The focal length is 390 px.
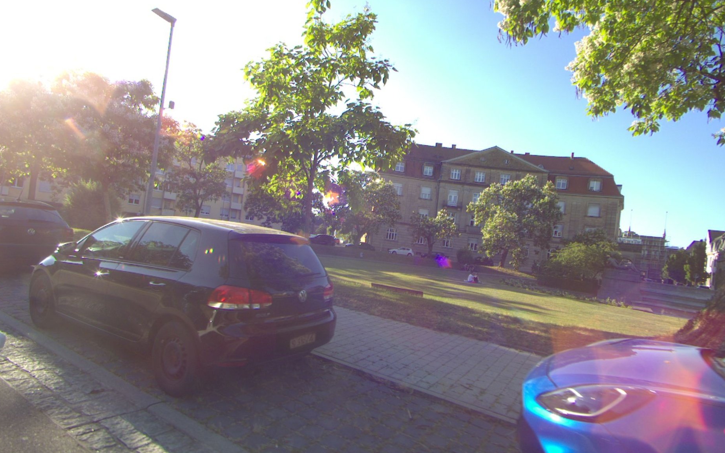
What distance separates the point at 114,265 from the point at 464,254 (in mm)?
50952

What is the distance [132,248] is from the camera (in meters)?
3.86

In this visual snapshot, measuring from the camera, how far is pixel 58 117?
12.3m

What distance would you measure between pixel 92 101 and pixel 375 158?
9285 millimetres

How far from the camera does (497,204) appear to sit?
2260 inches

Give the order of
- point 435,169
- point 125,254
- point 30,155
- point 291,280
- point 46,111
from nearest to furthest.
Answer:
1. point 291,280
2. point 125,254
3. point 46,111
4. point 30,155
5. point 435,169

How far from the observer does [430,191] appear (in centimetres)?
7168

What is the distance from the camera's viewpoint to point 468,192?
70.7 metres

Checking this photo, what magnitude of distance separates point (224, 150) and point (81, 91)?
22.3 ft

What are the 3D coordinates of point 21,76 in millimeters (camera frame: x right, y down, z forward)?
(-10726, -4531, 12503)

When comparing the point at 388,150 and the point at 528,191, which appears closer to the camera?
the point at 388,150

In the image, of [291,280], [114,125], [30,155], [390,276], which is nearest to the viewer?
[291,280]

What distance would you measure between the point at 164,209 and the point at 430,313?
66.8 m

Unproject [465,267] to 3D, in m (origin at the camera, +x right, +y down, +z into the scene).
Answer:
(13.36, 5.11, 49.57)

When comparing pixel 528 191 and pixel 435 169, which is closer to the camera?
pixel 528 191

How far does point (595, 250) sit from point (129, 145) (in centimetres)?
4107

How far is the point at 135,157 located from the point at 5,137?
3.85 metres

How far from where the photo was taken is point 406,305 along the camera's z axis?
320 inches

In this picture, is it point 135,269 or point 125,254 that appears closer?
point 135,269

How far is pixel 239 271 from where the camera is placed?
321cm

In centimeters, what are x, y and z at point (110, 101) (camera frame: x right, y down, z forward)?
(-906, -434, 1425)

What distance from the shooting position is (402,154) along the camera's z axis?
10.4 m

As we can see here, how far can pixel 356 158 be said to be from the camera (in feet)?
41.1
